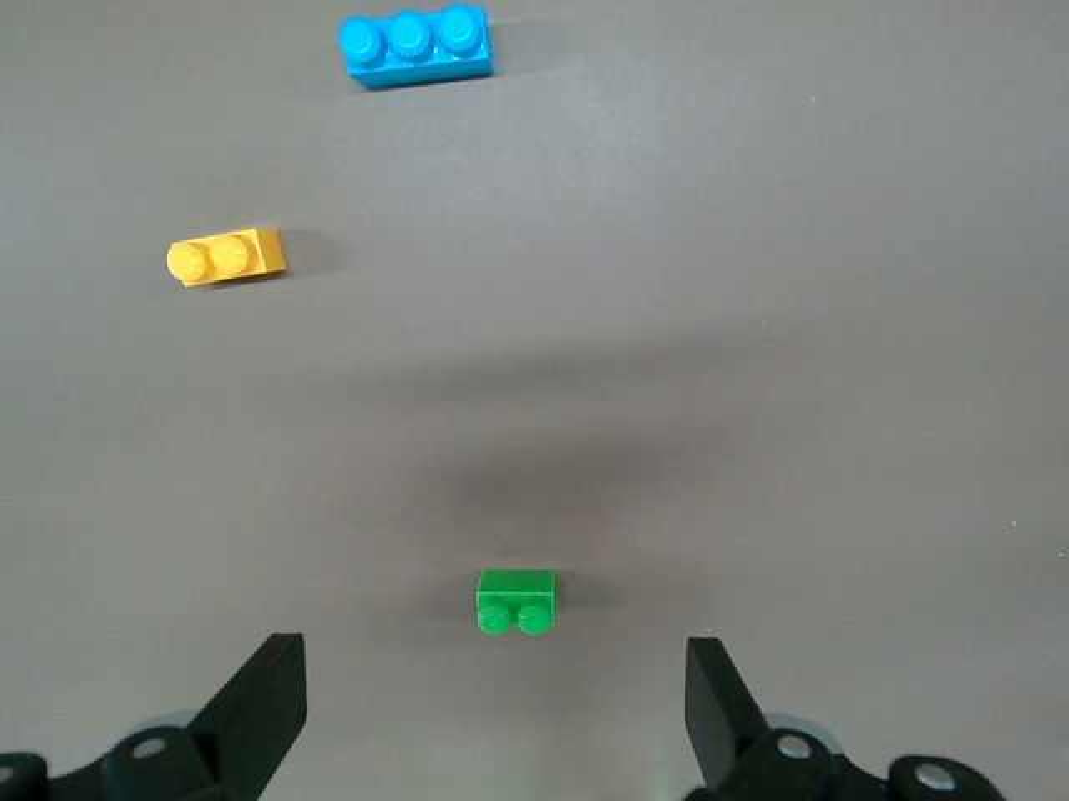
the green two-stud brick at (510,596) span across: 2.4 inches
